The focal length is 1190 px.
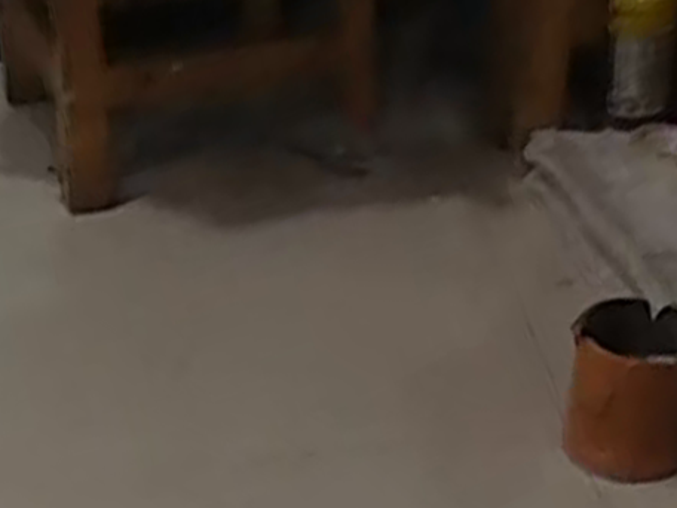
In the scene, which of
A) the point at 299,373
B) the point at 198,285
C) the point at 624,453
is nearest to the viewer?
the point at 624,453

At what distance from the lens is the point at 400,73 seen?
4.354ft

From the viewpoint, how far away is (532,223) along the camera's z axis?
111.9 cm

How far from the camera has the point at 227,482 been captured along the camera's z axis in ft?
2.63

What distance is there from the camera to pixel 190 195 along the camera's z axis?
3.774ft

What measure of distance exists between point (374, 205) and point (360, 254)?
0.09 m

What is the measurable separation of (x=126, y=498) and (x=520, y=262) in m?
0.44

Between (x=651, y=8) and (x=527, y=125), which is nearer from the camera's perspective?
(x=651, y=8)

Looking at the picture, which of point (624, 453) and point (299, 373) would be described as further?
point (299, 373)

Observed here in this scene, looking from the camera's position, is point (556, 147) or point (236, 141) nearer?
point (556, 147)

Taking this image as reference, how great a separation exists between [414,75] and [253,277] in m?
0.40

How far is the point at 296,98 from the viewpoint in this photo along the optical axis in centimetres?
123.5

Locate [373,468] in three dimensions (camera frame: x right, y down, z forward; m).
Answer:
(0.024, 0.149, 0.816)

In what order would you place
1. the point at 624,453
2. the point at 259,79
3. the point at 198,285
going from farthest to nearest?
the point at 259,79
the point at 198,285
the point at 624,453

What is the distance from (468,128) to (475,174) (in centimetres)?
7.6

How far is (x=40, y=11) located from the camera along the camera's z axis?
1296 millimetres

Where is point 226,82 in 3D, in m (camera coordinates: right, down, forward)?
(-0.108, -0.165, 1.164)

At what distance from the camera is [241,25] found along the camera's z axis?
4.910 feet

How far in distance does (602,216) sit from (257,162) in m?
0.39

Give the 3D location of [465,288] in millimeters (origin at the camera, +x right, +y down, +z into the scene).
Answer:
(109, 30, 1021)

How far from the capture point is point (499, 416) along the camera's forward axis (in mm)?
869

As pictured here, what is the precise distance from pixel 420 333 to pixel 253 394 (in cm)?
15.9

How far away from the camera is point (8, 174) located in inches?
47.07
